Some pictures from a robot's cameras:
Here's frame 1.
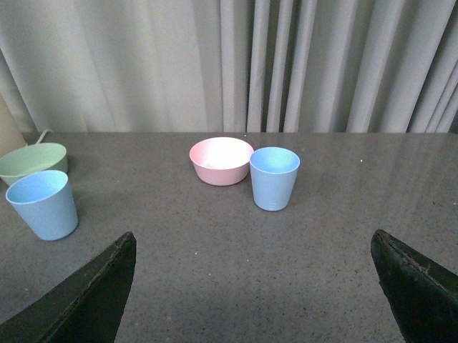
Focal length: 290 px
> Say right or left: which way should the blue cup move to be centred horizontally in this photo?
right
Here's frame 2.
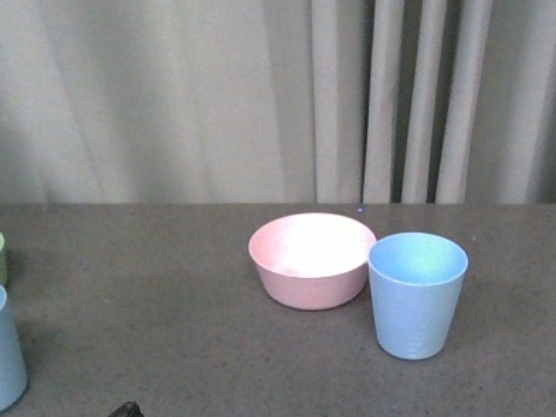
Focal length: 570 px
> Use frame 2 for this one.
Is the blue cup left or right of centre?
right
